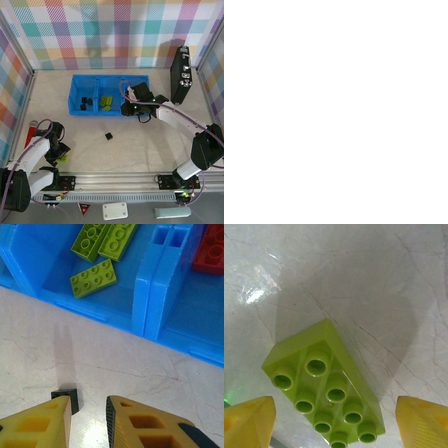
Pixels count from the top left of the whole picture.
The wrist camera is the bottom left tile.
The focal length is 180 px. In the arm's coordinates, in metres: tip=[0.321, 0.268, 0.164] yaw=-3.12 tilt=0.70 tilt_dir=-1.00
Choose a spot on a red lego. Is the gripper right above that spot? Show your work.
Red lego: at (216, 249)
Going straight down, the gripper lands at: (137, 378)
Gap right in the image ~ 0.089 m
Gap up in the image ~ 0.133 m
Image right, in the arm's axes = (cos(yaw), sin(yaw)) = (cos(-3.12), sin(-3.12)) = (-1.000, -0.022)
Image up, in the arm's axes = (-sin(yaw), cos(yaw)) = (0.022, -1.000)
Move = gap right * image right + gap up * image up = 0.089 * (-1.000, -0.022) + 0.133 * (0.022, -1.000) = (-0.086, -0.135) m
New position = tip + move = (0.321, 0.268) + (-0.086, -0.135) = (0.235, 0.133) m
Distance to move = sqrt((-0.086)**2 + (-0.135)**2) = 0.160 m
Lined up (within 0.02 m)? 0.160 >= 0.02, so no
